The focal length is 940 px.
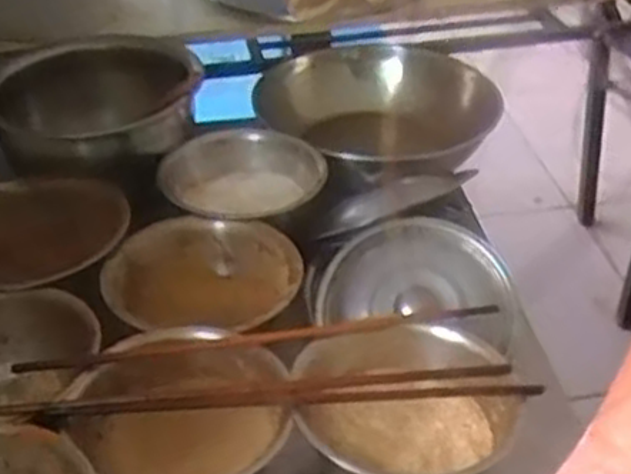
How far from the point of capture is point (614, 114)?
2.121 metres

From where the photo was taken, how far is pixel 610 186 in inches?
84.64

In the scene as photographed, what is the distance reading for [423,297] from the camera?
0.854m

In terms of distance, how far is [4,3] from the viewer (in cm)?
124.9

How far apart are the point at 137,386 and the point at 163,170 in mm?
365

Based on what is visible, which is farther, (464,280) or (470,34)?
(470,34)

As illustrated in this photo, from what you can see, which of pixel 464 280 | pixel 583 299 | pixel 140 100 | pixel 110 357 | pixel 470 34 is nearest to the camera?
pixel 110 357

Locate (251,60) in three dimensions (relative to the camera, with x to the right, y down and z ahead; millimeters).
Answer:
(-100, -276, 1478)

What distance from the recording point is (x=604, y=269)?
2.166 m

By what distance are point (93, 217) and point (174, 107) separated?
15.1 centimetres

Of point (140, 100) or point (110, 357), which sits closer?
point (110, 357)

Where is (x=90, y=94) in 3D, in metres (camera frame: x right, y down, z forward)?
(-0.271, -0.171, 1.128)

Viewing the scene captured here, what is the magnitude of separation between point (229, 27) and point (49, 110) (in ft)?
0.923

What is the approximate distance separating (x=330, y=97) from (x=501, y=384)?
0.619 meters

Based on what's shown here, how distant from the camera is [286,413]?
2.497 feet

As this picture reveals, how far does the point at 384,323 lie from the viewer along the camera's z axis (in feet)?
2.726

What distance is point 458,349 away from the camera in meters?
0.822

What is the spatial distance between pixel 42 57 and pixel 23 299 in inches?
16.21

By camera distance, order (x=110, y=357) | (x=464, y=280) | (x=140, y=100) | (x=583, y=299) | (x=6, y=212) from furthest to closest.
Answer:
(x=583, y=299) → (x=140, y=100) → (x=6, y=212) → (x=464, y=280) → (x=110, y=357)

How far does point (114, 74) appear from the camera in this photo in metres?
1.140

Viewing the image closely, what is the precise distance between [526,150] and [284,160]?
1.263 meters

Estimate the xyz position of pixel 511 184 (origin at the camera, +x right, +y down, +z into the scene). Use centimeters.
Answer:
(45.4, -12.1, 221.1)

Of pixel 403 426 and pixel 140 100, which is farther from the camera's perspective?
pixel 140 100
